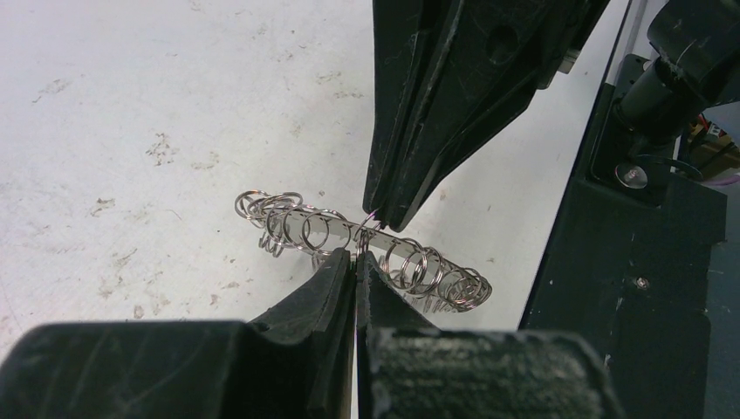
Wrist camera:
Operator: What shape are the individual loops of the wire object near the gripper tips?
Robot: The individual wire loops are round, like rings.
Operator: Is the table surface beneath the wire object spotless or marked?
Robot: Marked with scuffs and specks
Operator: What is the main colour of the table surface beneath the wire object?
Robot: The table surface is mainly white.
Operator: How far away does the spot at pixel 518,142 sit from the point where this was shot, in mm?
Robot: 376 mm.
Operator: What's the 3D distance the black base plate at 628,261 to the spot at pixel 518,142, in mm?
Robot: 144 mm.
